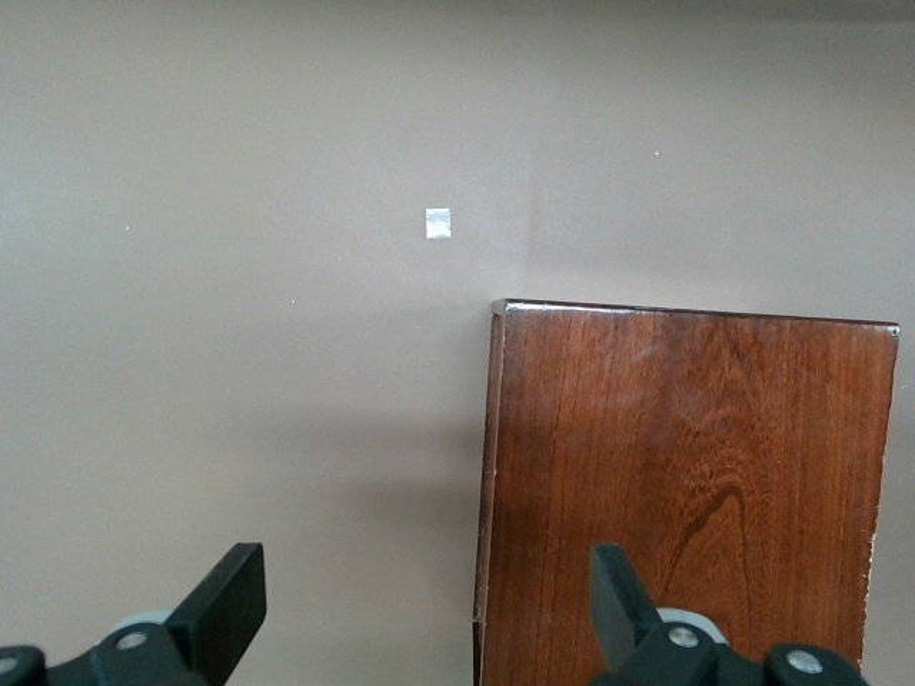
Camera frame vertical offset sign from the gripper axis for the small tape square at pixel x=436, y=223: Up
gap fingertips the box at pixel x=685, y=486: 0.255m
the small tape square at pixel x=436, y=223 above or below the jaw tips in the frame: Above
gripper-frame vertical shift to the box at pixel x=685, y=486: Down 0.045m
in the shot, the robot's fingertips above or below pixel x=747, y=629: Above
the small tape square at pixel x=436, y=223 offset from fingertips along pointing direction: 0.409m
